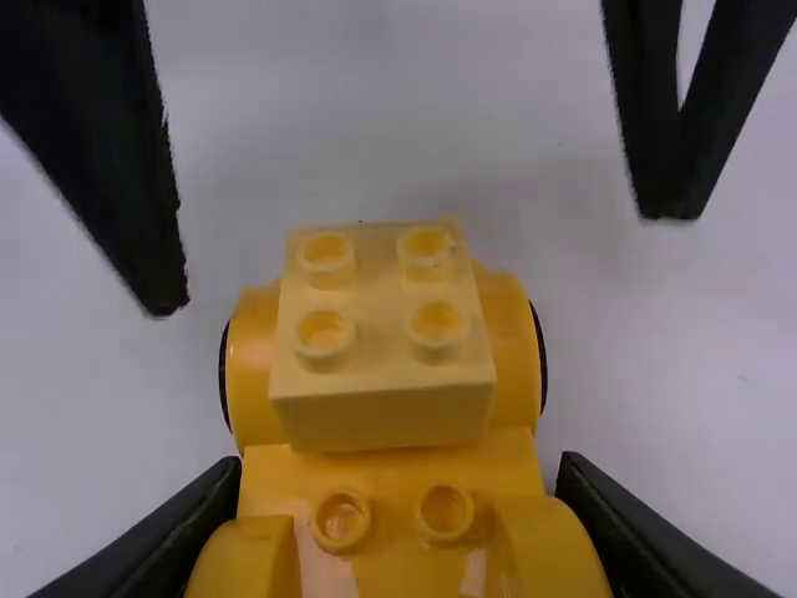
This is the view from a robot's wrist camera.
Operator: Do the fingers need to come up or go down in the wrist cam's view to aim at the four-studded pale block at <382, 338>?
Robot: The answer is up.
